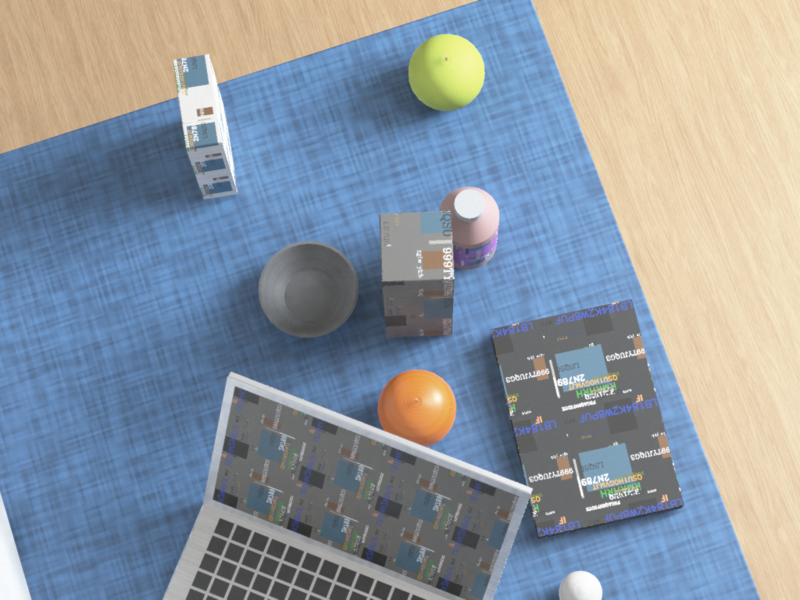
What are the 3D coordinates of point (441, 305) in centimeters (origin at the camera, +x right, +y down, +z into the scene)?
(4.1, 0.6, 201.9)

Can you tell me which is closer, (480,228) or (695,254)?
(480,228)

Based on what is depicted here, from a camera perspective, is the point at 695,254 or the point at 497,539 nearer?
the point at 497,539

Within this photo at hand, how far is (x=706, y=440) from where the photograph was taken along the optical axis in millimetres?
2738

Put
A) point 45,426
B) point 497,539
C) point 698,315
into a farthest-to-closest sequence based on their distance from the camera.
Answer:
1. point 698,315
2. point 45,426
3. point 497,539

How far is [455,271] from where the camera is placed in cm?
215.4

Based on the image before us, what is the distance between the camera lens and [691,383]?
9.049ft

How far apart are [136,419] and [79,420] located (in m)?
0.06

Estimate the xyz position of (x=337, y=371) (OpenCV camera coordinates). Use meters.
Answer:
(-0.064, 0.074, 2.129)

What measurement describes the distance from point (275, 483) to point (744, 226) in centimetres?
102.1

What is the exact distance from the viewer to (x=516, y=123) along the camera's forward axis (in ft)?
7.20

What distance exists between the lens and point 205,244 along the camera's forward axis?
7.106 ft

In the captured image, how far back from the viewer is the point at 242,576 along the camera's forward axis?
6.771ft

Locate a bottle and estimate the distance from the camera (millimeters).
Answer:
(472, 226), 2049 millimeters

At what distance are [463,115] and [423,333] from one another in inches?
9.69

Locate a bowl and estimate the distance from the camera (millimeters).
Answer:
(308, 289), 2148 millimeters

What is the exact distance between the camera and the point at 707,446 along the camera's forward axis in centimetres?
273.6

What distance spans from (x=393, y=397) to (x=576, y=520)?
22.1cm

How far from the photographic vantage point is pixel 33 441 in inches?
83.28
